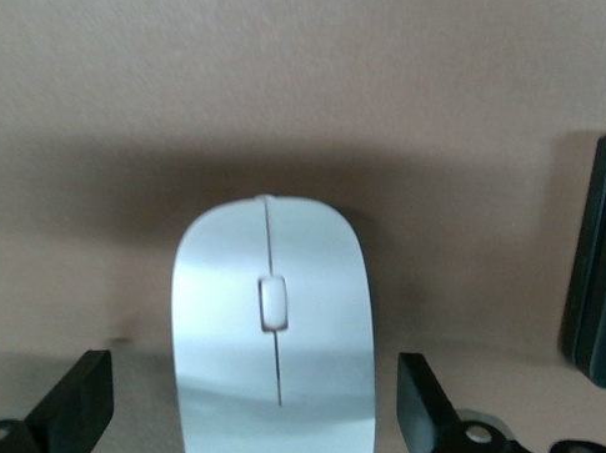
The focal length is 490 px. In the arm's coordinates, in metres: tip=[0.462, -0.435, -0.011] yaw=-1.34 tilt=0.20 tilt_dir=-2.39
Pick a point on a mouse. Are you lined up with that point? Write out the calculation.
Mouse: pixel (271, 337)
Going straight down, the gripper lands at: (255, 364)
Gap right in the image ≈ 0.005 m
Gap up in the image ≈ 0.025 m
Image right, in the arm's axes = (cos(yaw), sin(yaw)) = (cos(-1.34), sin(-1.34)) = (0.229, -0.973)
Image up, in the arm's axes = (-sin(yaw), cos(yaw)) = (0.973, 0.229)
Move = gap right × image right + gap up × image up = 0.005 × (0.229, -0.973) + 0.025 × (0.973, 0.229) = (0.025, 0.001) m
Goal = tip + move = (0.462, -0.435) + (0.025, 0.001) = (0.487, -0.434) m
Distance to move = √(0.025² + 0.001²) = 0.025 m
Lined up (within 0.02 m)? 0.025 ≥ 0.02, so no
